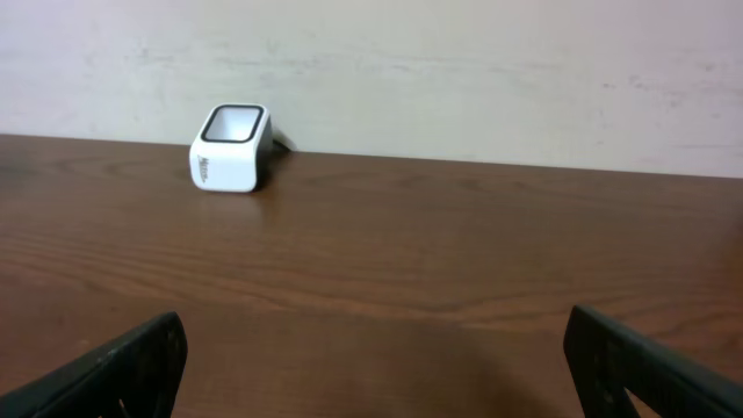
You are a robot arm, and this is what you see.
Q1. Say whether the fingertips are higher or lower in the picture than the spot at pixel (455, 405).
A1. higher

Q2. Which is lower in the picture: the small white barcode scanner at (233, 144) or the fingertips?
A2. the fingertips

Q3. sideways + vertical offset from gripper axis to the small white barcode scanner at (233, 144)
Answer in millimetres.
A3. 173mm left, 54mm down

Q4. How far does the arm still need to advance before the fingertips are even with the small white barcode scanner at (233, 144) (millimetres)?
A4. 394mm

